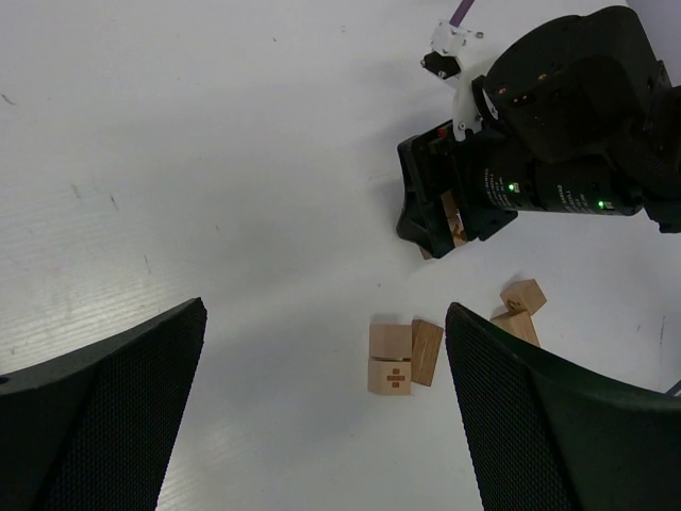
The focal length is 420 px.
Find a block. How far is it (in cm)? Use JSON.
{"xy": [427, 334], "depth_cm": 41.1}
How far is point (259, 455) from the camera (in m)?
0.350
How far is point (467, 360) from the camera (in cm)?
12.2
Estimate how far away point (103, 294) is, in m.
0.328
